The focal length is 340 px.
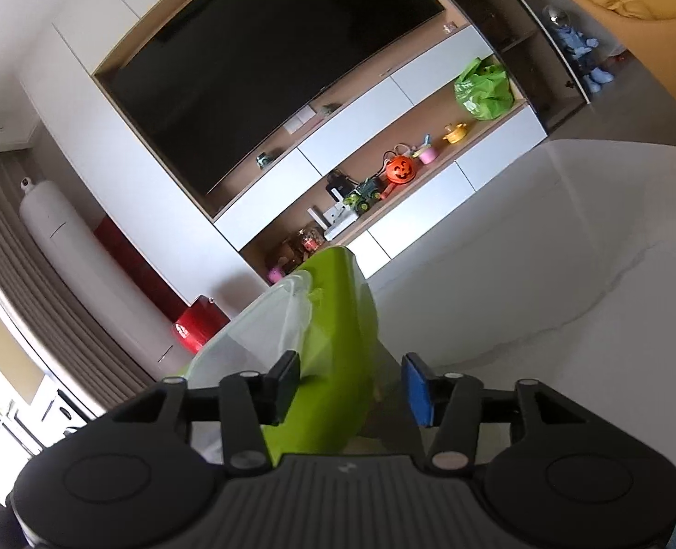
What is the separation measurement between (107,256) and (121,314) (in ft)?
1.319

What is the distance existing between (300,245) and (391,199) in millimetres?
629

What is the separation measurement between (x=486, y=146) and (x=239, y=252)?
1.498 metres

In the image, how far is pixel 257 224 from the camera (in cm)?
179.3

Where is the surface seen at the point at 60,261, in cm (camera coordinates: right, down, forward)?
(-172.2, -9.1, 159.2)

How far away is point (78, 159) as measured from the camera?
155.0cm

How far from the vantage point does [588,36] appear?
142.6 centimetres

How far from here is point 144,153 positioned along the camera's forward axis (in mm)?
1586

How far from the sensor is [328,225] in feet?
6.814

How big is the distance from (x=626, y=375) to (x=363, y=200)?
1.857m

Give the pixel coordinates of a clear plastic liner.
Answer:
(254, 332)

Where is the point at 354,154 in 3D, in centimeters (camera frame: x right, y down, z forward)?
(9.8, -72.4, 197.5)

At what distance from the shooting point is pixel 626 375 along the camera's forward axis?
153 mm

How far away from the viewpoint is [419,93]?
1586 mm

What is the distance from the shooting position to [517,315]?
0.924 feet
